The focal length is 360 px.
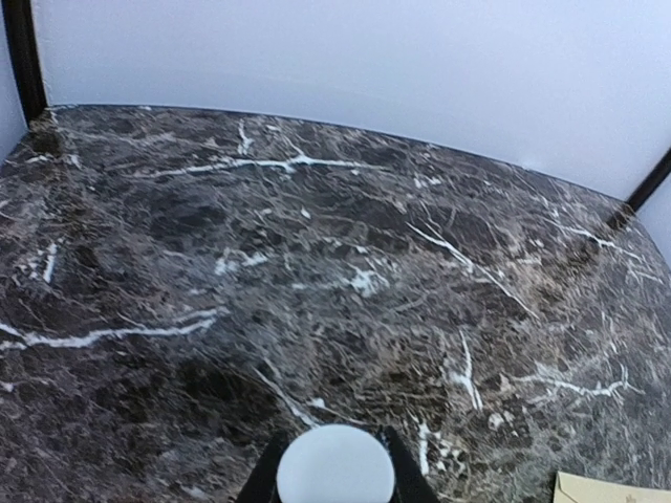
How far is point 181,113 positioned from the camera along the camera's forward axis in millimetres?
396

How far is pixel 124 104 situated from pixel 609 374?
0.69 m

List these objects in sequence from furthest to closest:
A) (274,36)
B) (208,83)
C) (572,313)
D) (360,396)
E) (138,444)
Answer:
1. (208,83)
2. (274,36)
3. (572,313)
4. (360,396)
5. (138,444)

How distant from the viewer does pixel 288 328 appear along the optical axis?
256mm

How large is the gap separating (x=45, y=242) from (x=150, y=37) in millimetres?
277

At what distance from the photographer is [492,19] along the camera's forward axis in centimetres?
36.6

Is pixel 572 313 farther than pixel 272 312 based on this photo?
Yes

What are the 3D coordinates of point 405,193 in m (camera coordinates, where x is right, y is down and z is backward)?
(0.087, -0.066, -0.391)

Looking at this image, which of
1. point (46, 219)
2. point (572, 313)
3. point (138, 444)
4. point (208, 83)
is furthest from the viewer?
point (208, 83)

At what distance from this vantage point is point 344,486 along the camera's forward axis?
0.198 ft

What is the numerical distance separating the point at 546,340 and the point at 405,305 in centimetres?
16.1

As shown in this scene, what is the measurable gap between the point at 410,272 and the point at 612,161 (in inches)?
23.80

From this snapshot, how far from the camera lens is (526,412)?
0.25 metres

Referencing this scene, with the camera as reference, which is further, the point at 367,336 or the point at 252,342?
the point at 367,336

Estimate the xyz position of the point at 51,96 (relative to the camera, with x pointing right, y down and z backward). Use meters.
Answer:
(-0.393, -0.223, -0.376)

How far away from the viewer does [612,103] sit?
45.7 centimetres

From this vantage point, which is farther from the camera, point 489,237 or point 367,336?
point 489,237

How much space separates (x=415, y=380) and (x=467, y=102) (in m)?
0.40

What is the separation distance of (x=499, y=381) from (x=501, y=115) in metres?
0.41

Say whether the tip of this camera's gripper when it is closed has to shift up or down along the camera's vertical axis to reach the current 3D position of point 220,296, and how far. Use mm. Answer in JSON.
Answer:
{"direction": "up", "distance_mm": 22}

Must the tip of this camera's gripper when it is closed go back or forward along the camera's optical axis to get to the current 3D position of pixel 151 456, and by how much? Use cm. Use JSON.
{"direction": "forward", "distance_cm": 8.3}

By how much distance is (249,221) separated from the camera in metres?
0.31

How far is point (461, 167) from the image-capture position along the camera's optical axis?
464 millimetres

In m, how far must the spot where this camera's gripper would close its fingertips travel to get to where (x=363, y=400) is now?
0.15

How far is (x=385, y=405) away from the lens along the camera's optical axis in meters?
0.23

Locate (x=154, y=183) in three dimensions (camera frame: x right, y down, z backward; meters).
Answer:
(-0.165, -0.066, -0.314)

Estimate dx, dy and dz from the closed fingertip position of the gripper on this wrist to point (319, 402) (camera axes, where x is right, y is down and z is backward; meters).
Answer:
(-0.007, 0.046, -0.133)
